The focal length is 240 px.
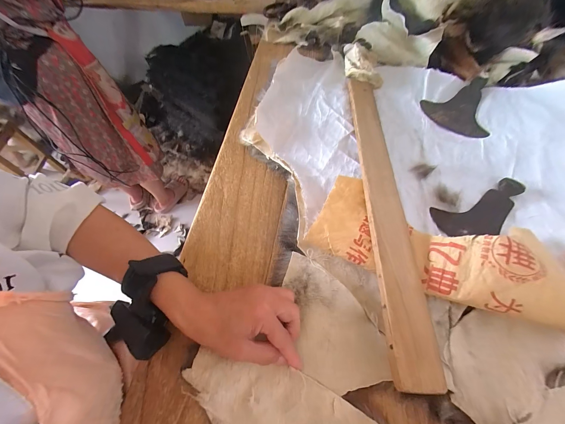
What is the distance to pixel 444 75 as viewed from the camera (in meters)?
0.51

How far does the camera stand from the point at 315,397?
0.23m

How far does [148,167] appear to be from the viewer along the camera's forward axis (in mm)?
1113

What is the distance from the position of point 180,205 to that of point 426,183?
1407mm

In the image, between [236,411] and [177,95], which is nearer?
[236,411]

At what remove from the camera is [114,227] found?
264 mm

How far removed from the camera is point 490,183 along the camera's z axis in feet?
1.22

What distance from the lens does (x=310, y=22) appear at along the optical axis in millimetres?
595

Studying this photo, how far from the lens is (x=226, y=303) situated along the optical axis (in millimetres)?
240

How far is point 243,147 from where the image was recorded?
415mm

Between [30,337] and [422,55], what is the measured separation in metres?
0.77

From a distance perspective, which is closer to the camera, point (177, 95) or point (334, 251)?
point (334, 251)

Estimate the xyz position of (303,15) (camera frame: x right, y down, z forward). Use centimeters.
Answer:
(5.2, -47.9, 59.0)

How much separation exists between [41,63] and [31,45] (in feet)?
0.15

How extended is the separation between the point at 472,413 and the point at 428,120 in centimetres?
43.6

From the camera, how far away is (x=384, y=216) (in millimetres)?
305

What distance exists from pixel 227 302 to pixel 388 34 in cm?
61.7

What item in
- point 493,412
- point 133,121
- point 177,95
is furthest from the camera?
point 177,95

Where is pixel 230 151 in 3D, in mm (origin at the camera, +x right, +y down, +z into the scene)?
(-89, -103, 413)

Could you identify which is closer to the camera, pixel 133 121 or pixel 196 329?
pixel 196 329

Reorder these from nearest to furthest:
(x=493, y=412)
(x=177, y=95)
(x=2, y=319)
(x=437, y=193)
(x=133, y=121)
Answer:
1. (x=2, y=319)
2. (x=493, y=412)
3. (x=437, y=193)
4. (x=133, y=121)
5. (x=177, y=95)

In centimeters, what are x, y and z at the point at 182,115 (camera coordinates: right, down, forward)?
(-58.0, -55.7, 139.9)

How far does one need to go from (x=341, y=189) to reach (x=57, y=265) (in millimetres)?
341
